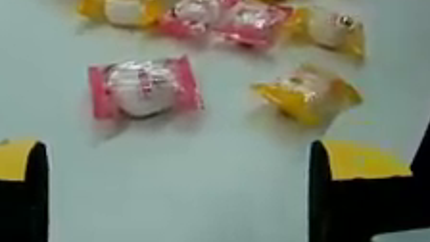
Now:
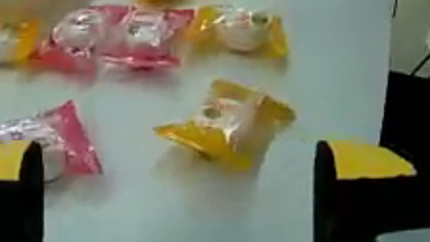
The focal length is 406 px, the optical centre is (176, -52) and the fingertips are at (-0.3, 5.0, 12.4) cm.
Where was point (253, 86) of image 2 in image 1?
[333, 72]
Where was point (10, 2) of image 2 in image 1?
out of view
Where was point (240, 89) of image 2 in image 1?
[322, 71]
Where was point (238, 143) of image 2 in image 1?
[314, 105]
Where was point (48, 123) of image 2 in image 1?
[167, 67]
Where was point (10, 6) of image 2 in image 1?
out of view
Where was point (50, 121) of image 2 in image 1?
[168, 66]
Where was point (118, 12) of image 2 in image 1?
[230, 0]
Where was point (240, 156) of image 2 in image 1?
[313, 116]
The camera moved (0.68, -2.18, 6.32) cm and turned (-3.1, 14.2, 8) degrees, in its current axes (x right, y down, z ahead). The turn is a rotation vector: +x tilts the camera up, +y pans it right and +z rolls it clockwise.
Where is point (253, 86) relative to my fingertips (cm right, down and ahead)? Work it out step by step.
Match in image 1: (333, 72)
Lens distortion: large, but it has little effect on this depth
With the camera's turn undone = (333, 72) rotated by (3.1, -14.2, -8) degrees = (237, 27)
Shift in y = 27 - 86 = -59 px
Pixels from centre = 27 - (-52) = 79 px
Depth = (focal length · move down - pixels from centre · move ahead) / shift = (406 · (-2.18) - 79 · 6.32) / (-59) = (-885.08 - 499.28) / (-59) = -1384.36 / (-59) = 23.5 cm
Right of the camera ≈ 4.7 cm
Down from the camera ≈ 8.4 cm
Offset = (right, down, depth) - fingertips = (4.7, 8.4, 23.5) - (-0.3, 5.0, 12.4) = (5.0, 3.4, 11.1) cm
Between the fingers? no
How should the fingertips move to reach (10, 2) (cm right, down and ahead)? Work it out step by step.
Match in image 1: out of view, so can't triangulate
Depth by eye ≈ 27.3 cm
Right of the camera ≈ -12.0 cm
Down from the camera ≈ 3.9 cm
Offset = (right, down, depth) - fingertips = (-12.0, 3.9, 27.3) - (-0.3, 5.0, 12.4) = (-11.7, -1.1, 14.9) cm
Between the fingers? no
